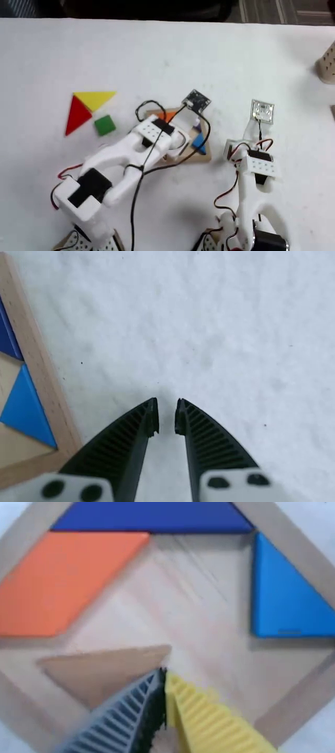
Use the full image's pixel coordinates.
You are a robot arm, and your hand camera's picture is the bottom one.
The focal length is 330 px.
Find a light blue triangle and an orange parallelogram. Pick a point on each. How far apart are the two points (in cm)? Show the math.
Light blue triangle: at (287, 600), depth ≈ 11.6 cm
Orange parallelogram: at (52, 582), depth ≈ 11.9 cm
Difference in the image plane ≈ 8.3 cm
Depth difference = 11.9 − 11.6 = 0.3 cm
Total distance = √(difference in the image plane² + depth difference²) = √(8.3² + 0.3²) = 8.3 cm
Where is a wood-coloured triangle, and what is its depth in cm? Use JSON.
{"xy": [88, 669], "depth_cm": 12.8}
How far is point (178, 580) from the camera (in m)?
0.124
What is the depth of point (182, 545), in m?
0.123
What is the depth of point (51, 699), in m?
0.130
